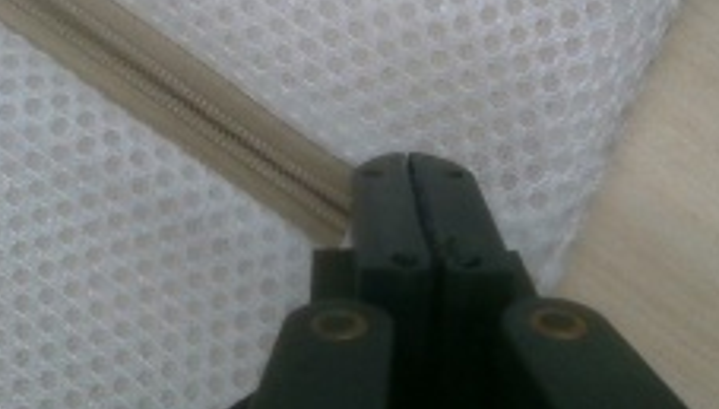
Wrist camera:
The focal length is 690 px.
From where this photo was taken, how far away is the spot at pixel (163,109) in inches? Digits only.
3.7
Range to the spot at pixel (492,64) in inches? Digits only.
3.6
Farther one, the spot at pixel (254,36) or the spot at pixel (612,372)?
spot at pixel (254,36)
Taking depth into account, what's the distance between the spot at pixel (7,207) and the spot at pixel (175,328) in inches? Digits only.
1.1
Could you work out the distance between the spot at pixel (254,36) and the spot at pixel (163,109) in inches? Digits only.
0.6
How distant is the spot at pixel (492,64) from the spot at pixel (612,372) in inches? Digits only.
1.8
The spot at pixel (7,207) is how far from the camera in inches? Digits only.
3.7
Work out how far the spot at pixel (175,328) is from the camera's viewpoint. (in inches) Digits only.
3.7
